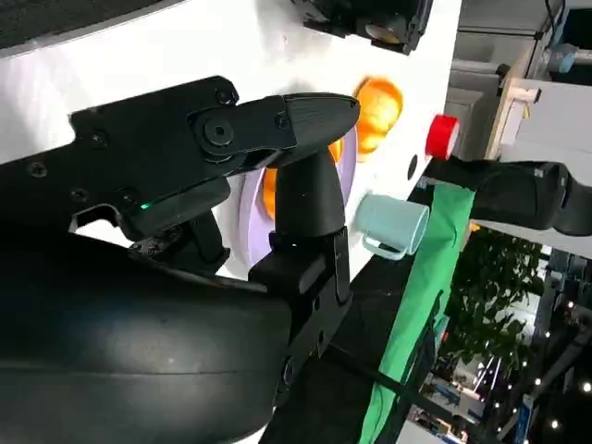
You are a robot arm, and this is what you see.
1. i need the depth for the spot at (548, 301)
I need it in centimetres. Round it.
422 centimetres.
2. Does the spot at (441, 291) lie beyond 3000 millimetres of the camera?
No.
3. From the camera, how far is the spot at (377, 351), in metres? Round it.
0.88 metres.
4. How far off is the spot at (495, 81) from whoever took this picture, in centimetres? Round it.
189 centimetres.
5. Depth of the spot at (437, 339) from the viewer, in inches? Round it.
58 inches.
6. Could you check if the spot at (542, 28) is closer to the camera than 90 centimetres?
No.
